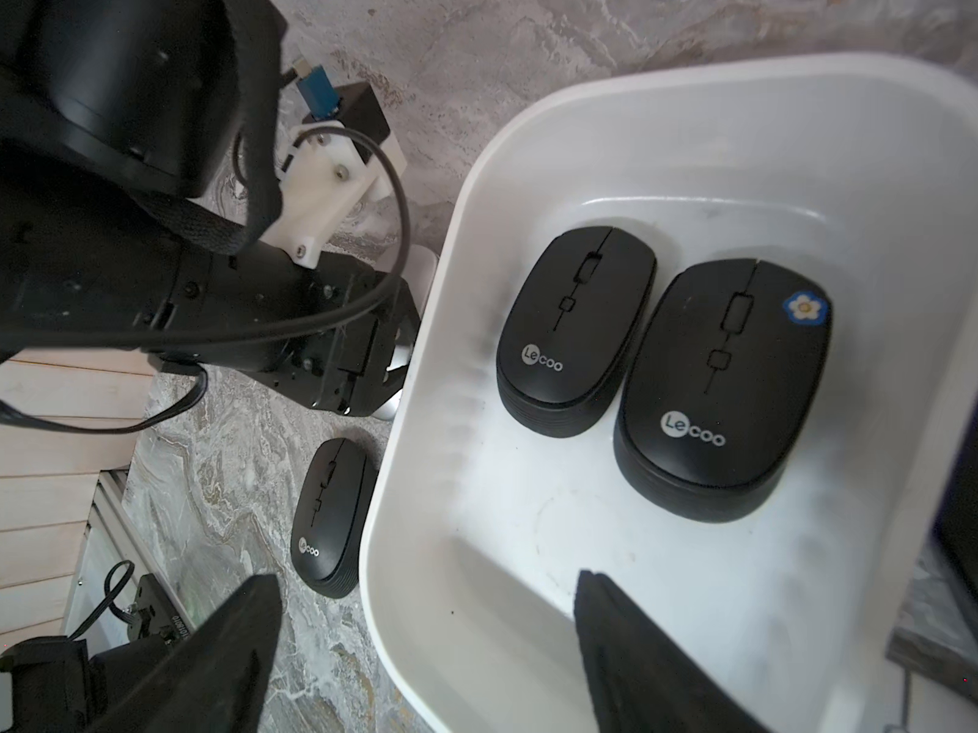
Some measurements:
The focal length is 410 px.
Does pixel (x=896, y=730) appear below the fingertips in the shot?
Yes.
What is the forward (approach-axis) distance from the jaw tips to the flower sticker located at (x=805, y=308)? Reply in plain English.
The forward distance from the fingertips along the tool axis to the flower sticker located at (x=805, y=308) is 7.7 cm.
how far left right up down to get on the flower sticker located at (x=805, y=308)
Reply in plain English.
You point straight at the flower sticker located at (x=805, y=308) after moving 13.3 cm to the right and 3.8 cm up.
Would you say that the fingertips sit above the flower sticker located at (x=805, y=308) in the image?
No.
